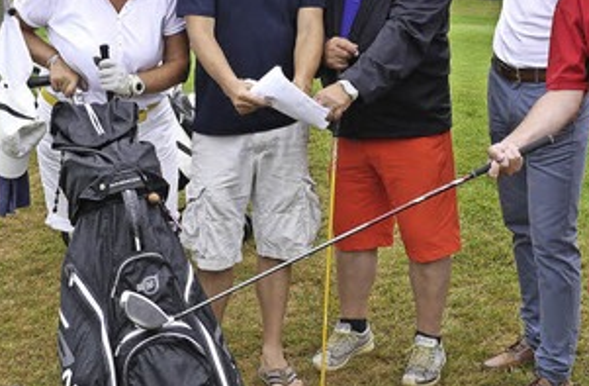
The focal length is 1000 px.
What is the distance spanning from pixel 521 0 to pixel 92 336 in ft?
6.28

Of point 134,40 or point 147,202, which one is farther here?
point 134,40

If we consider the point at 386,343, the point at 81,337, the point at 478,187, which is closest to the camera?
the point at 81,337

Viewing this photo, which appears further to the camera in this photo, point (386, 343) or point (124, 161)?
point (386, 343)

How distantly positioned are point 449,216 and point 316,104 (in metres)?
0.88

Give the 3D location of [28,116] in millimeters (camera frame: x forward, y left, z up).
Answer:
(4204, 1101, 320)

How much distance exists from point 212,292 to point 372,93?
1073 mm

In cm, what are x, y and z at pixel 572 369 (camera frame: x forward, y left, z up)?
(396, -110, -70)

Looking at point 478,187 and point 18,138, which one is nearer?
point 18,138

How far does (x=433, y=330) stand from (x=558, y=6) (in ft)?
4.80

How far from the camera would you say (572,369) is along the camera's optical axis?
3961 millimetres

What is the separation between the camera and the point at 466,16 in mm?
18933

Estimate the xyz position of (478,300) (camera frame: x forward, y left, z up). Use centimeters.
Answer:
(480, -88, -52)

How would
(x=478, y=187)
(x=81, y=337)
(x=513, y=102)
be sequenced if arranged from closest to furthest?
(x=81, y=337) < (x=513, y=102) < (x=478, y=187)

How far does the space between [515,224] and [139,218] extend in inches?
64.9

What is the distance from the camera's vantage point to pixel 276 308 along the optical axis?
4.00 meters

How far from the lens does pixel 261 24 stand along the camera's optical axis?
366cm

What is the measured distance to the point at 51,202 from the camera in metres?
4.09

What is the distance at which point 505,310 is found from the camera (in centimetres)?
468

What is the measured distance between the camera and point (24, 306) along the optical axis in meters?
4.93

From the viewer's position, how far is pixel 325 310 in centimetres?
378

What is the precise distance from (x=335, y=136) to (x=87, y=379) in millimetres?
1574

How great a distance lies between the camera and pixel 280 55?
371 centimetres
